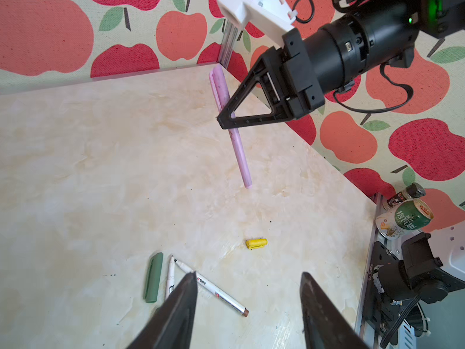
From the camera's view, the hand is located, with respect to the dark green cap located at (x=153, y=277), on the right.
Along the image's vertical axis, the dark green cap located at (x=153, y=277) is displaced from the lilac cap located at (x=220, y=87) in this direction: down.
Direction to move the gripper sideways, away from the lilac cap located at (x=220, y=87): right.
